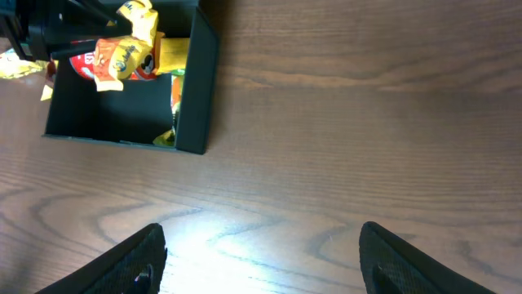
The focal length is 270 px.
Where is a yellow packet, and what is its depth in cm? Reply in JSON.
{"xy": [142, 23], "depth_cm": 29.0}
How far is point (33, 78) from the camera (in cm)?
46.3
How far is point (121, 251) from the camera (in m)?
0.07
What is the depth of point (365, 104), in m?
0.35
